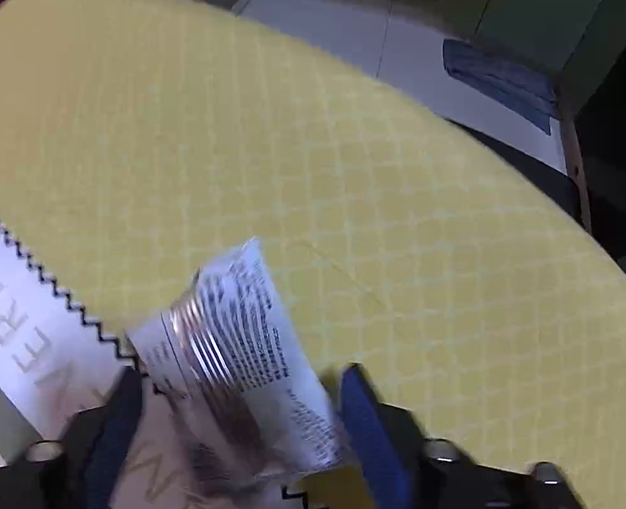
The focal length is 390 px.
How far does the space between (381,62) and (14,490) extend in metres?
1.43

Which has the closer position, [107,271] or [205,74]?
[107,271]

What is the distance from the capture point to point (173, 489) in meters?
0.11

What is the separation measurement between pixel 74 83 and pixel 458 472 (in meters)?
0.22

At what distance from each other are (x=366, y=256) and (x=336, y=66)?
89 millimetres

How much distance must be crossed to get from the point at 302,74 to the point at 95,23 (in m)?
0.13

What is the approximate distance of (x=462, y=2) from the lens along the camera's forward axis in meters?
1.16

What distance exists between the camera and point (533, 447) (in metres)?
0.12

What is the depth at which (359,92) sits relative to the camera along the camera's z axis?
15.7 cm

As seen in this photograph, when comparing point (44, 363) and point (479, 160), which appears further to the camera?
point (479, 160)

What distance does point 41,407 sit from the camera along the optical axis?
11.5 cm

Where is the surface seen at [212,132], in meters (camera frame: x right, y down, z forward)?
(-0.040, -0.051, 0.153)

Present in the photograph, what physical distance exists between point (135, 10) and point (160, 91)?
7.3cm

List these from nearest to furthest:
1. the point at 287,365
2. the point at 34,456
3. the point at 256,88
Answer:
1. the point at 34,456
2. the point at 287,365
3. the point at 256,88

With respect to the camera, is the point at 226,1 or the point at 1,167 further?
the point at 226,1

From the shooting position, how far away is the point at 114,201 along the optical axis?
0.14 metres

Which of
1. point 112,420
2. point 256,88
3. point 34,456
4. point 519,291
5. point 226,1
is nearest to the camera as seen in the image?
point 34,456

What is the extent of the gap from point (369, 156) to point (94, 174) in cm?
11.5

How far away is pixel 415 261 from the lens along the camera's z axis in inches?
5.49

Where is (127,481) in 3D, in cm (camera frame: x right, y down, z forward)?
(-6.3, 8.1, 11.1)

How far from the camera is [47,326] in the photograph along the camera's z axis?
5.01 inches

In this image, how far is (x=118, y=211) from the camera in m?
0.14

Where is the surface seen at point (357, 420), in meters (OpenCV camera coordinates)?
(0.014, 0.045, 0.101)
